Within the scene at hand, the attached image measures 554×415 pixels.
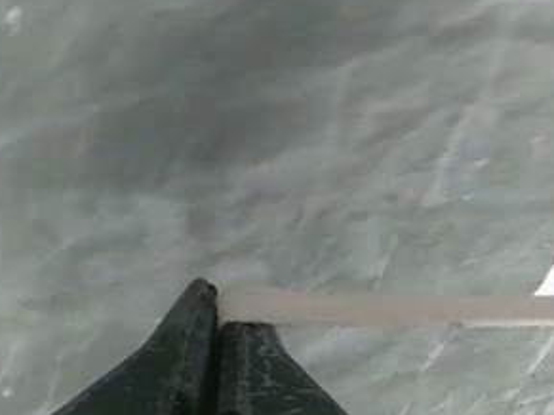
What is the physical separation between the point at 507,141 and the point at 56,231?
97mm

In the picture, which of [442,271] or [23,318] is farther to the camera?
[442,271]

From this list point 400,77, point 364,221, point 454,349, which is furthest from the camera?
point 454,349

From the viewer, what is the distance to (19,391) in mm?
186

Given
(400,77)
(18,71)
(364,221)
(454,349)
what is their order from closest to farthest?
(18,71), (400,77), (364,221), (454,349)

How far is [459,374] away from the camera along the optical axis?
23.0cm

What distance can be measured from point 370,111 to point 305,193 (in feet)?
0.073

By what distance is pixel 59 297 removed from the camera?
0.172 meters

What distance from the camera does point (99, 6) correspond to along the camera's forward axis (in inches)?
5.32

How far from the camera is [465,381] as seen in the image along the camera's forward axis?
23.3 centimetres

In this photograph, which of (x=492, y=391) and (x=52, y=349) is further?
(x=492, y=391)

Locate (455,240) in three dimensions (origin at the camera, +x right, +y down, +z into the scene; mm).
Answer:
(42, 8, 195)

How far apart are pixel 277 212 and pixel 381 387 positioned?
7.4 centimetres

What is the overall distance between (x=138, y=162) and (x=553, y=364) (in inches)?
5.73

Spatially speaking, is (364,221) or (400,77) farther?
(364,221)

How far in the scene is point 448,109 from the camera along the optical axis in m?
0.170

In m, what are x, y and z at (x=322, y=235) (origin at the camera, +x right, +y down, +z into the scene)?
(0.010, 0.006, 0.182)

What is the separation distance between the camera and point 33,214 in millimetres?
157

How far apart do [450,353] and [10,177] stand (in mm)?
128

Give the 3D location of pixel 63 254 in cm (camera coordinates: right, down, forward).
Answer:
(-4.3, 0.9, 16.5)

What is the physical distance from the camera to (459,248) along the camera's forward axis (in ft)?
0.646

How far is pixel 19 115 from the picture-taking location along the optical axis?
5.64 inches
